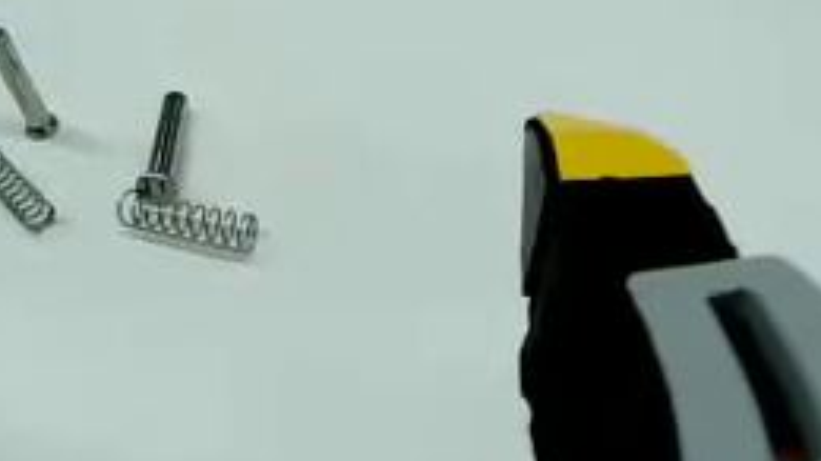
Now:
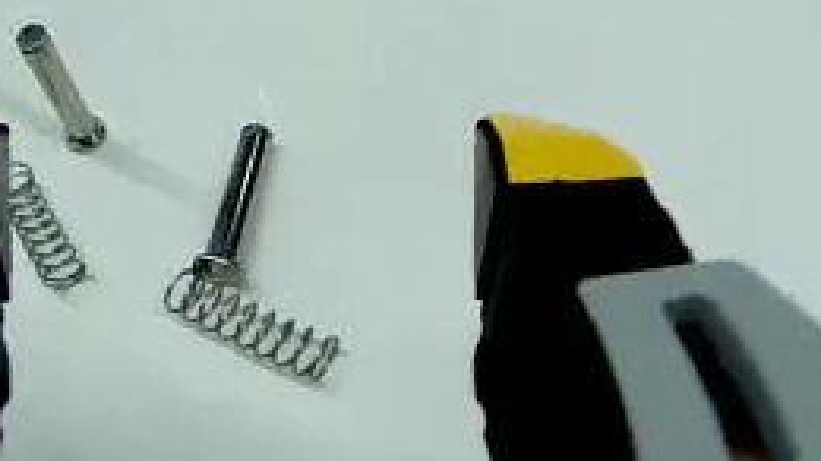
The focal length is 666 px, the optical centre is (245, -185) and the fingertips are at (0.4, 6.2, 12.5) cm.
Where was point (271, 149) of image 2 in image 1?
[188, 111]
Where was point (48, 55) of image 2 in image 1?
[9, 53]
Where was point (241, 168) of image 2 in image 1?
[167, 124]
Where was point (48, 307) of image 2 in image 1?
[26, 245]
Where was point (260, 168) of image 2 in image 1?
[181, 124]
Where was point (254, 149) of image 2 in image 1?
[175, 111]
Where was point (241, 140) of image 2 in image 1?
[164, 105]
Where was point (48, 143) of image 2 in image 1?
[10, 136]
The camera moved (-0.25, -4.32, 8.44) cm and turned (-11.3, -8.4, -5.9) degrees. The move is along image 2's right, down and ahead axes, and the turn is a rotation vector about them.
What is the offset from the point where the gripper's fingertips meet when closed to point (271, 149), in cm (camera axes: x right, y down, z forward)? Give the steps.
Same point in image 1: (188, 111)
Lens distortion: noticeable, but triangulation still works here
Corrected for the turn = (188, 111) rotated by (11.3, 8.4, 5.9) degrees = (265, -38)
Shift in y = -38 - 149 = -187 px
Pixels from centre = -38 - (-185) = 147 px
Depth = (focal length · move down - pixels from centre · move ahead) / shift = (666 · (-4.32) - 147 · 8.44) / (-187) = (-2877.12 - 1240.68) / (-187) = -4117.8 / (-187) = 22.0 cm
Right of the camera ≈ 0.9 cm
Down from the camera ≈ 12.2 cm
From the fingertips = (right, down, depth) - fingertips = (0.9, 12.2, 22.0) - (0.4, 6.2, 12.5) = (0.5, 6.0, 9.5) cm
Is that point where the fingertips would close? no
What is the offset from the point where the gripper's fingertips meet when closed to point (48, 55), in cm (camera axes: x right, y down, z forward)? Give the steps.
Same point in image 1: (9, 53)
Lens distortion: noticeable, but triangulation still works here
Corrected for the turn = (9, 53) rotated by (11.3, 8.4, 5.9) degrees = (108, -112)
Shift in y = -112 - 55 = -167 px
Pixels from centre = -112 - (-185) = 73 px
Depth = (focal length · move down - pixels from centre · move ahead) / shift = (666 · (-4.32) - 73 · 8.44) / (-167) = (-2877.12 - 616.12) / (-167) = -3493.24 / (-167) = 20.9 cm
Right of the camera ≈ -6.7 cm
Down from the camera ≈ 8.2 cm
From the fingertips = (right, down, depth) - fingertips = (-6.7, 8.2, 20.9) - (0.4, 6.2, 12.5) = (-7.1, 2.0, 8.4) cm
Is that point where the fingertips would close? no
